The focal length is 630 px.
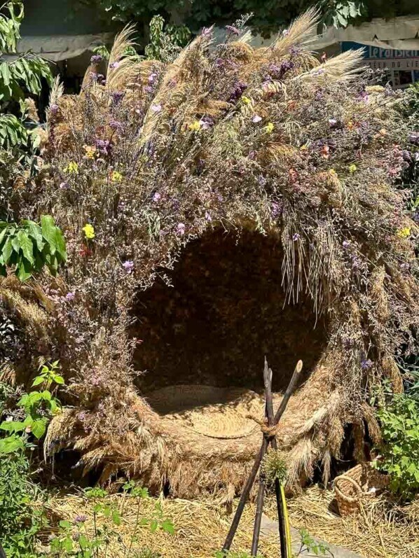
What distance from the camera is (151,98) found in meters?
3.01

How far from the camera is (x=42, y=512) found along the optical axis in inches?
105

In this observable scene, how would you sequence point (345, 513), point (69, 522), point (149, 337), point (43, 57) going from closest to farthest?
point (69, 522)
point (345, 513)
point (149, 337)
point (43, 57)

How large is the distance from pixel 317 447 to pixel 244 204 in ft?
4.32

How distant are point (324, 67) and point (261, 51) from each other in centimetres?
35

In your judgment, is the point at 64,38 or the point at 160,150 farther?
the point at 64,38

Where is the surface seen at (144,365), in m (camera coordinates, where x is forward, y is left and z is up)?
(4.12, 0.42, -0.56)

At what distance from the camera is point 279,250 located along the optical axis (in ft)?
13.3

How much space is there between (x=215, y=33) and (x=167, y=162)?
8.47 ft

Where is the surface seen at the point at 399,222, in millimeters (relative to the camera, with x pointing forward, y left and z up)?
(3322, -998, 295)

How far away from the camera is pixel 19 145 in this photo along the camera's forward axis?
11.9 ft

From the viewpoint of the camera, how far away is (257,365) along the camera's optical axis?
14.0 feet

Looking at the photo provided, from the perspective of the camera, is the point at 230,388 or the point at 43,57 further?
the point at 43,57

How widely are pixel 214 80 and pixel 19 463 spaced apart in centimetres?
202

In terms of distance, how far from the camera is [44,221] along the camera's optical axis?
1.92m

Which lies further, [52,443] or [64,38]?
[64,38]

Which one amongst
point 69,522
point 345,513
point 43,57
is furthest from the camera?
point 43,57

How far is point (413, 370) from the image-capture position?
353 centimetres

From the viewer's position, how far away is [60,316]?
2.80m

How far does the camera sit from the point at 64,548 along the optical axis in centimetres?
248

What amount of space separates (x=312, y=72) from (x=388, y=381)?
67.1 inches

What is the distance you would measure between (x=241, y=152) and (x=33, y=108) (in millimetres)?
1019

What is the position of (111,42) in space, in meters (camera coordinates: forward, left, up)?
(5.34, 0.83, 2.01)
